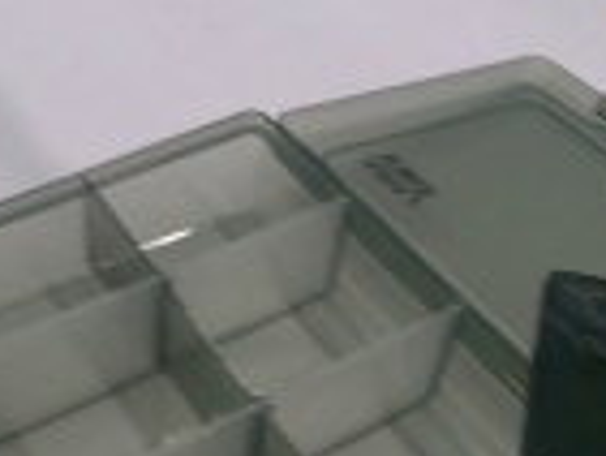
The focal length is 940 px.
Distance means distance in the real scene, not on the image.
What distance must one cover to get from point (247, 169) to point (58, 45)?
133 millimetres

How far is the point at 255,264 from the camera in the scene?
27.4cm

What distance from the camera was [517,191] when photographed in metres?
0.347

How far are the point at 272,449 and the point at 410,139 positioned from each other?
0.156 m

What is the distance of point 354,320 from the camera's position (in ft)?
0.977

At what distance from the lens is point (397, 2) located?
1.441ft

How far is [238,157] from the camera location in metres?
0.306

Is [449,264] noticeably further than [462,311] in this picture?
Yes

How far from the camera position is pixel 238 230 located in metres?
0.320

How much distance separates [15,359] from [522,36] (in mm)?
278

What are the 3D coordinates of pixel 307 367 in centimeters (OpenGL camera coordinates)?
(0.0, -4.2, -28.3)

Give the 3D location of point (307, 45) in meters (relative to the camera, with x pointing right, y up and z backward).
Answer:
(0.000, 0.077, -0.407)

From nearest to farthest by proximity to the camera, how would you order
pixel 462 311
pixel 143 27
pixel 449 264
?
pixel 462 311
pixel 449 264
pixel 143 27

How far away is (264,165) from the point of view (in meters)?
0.308

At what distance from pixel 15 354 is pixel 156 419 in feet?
0.162

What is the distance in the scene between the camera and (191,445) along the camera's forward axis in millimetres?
217

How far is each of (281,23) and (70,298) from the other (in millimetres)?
181

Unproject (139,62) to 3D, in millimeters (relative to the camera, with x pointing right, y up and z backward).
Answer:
(-69, 69, -389)

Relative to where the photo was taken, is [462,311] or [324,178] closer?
[462,311]

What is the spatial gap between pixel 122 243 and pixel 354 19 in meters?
0.198

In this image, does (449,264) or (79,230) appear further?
(449,264)

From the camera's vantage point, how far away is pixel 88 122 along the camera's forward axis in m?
0.358

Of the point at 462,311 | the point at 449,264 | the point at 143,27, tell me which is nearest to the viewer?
the point at 462,311
